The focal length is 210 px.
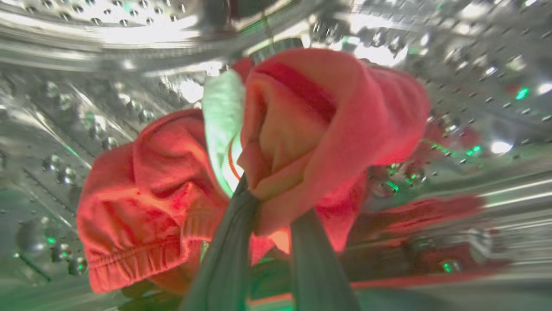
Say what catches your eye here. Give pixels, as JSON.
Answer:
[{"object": "red clothes", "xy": [327, 117]}]

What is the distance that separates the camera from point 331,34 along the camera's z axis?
244 mm
